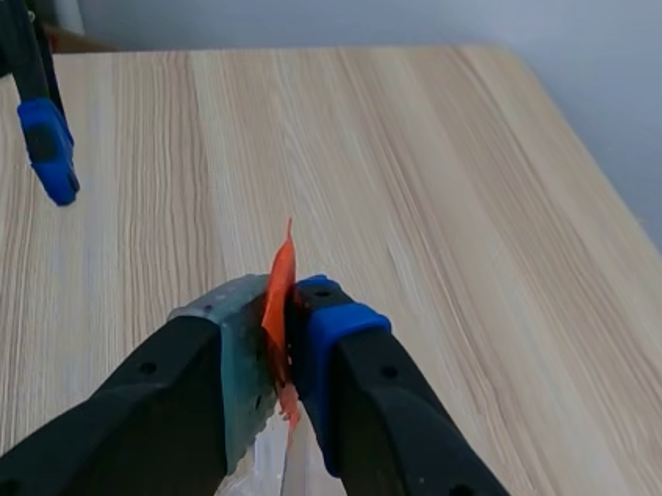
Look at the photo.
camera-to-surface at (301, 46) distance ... 84.9 centimeters.
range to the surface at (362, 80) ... 68.5 centimeters.
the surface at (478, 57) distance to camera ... 74.2 centimeters.
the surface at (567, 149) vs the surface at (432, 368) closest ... The surface at (432, 368).
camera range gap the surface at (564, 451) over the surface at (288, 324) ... 29.9 centimeters.
